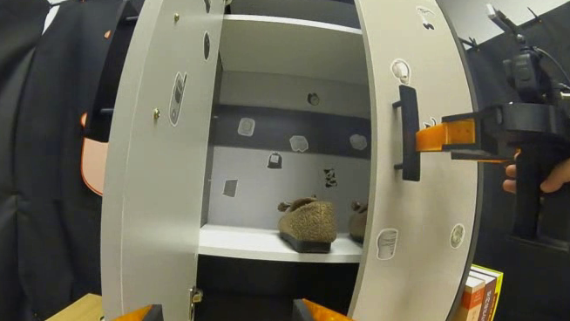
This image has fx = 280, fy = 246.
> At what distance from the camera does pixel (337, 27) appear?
~50.1 cm
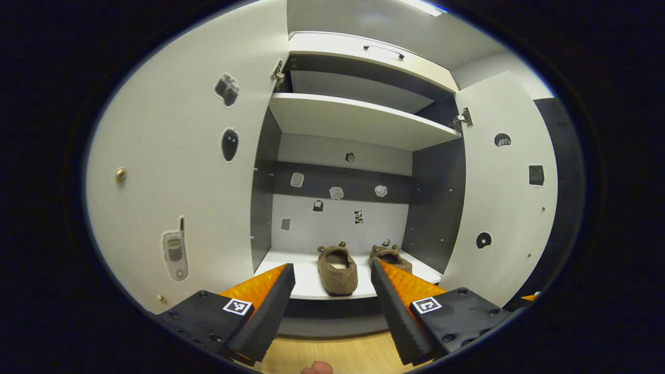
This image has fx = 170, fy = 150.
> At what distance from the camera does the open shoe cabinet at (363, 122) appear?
~38.1 cm
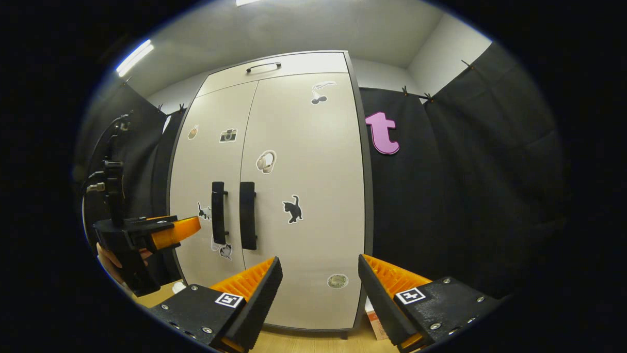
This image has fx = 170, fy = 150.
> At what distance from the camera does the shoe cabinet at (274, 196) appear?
~29.8 cm
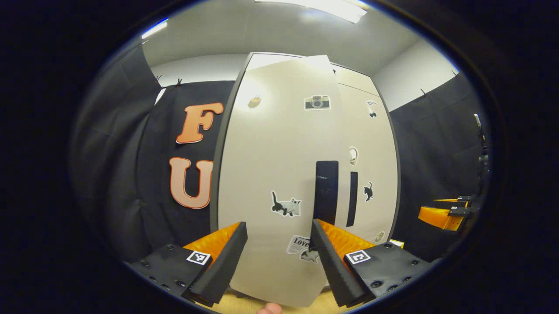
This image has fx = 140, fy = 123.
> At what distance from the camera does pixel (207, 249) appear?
~7.5 cm
